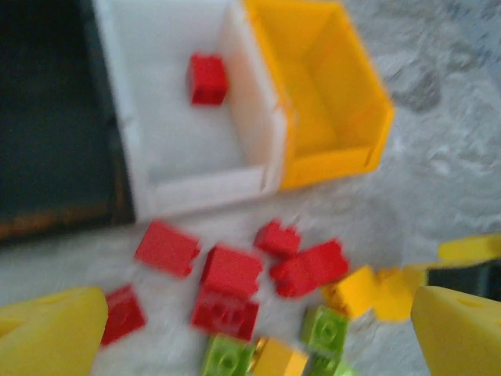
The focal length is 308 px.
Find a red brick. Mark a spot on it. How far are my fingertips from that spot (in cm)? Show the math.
Where the fingertips would meet: at (258, 304), depth ≈ 9.3 cm
Red brick: at (208, 79), depth ≈ 28.9 cm
Ahead = object depth − fingertip depth = 28.9 − 9.3 = 19.6 cm
Right of the fingertips ≈ -4.5 cm
Down from the fingertips ≈ -13.9 cm
Total distance = √(ahead² + right² + down²) = √(19.6² + (-4.5)² + (-13.9)²) = 24.4 cm
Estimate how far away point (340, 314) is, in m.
0.268
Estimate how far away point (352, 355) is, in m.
0.277
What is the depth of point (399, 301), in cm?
27.8
